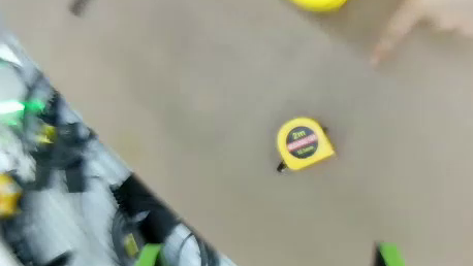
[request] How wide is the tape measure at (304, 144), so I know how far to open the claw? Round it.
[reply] About 6 centimeters
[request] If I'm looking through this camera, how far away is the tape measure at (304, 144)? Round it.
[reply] About 44 centimeters
